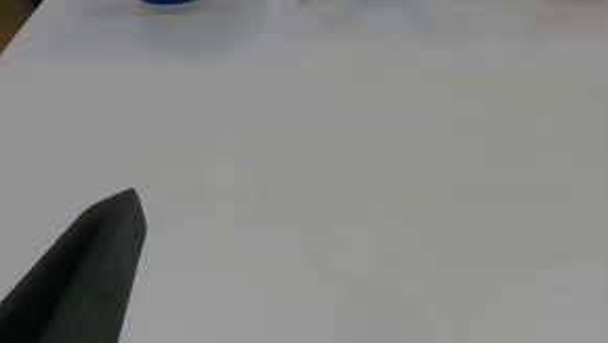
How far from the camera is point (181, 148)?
0.387m

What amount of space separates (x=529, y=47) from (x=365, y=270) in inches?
9.33

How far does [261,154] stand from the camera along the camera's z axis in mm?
379

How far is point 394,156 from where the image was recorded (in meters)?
0.371

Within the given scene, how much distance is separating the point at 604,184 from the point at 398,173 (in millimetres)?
107

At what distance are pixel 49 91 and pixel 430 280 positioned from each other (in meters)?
0.276

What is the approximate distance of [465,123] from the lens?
394mm

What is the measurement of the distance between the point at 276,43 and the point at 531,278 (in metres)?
0.258

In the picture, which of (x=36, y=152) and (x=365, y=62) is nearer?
(x=36, y=152)

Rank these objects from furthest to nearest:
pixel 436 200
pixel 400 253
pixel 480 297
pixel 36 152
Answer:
pixel 36 152 > pixel 436 200 > pixel 400 253 > pixel 480 297

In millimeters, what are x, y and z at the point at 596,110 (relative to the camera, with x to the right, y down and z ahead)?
(175, -36, 398)

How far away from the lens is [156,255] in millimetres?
320

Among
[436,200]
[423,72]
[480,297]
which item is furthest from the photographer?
[423,72]

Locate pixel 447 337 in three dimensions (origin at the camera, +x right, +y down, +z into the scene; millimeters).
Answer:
(59, 68, 272)

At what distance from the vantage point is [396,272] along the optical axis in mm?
302

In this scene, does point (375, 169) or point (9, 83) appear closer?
point (375, 169)

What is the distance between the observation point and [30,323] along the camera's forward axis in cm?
9.2

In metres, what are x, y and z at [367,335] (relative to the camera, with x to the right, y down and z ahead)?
(0.026, 0.068, 0.275)

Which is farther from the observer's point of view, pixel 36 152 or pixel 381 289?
pixel 36 152

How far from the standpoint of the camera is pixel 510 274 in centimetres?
29.7

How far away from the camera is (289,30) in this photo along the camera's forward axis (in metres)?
0.493

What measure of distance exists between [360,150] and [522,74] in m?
0.132

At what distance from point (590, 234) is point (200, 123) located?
0.736ft
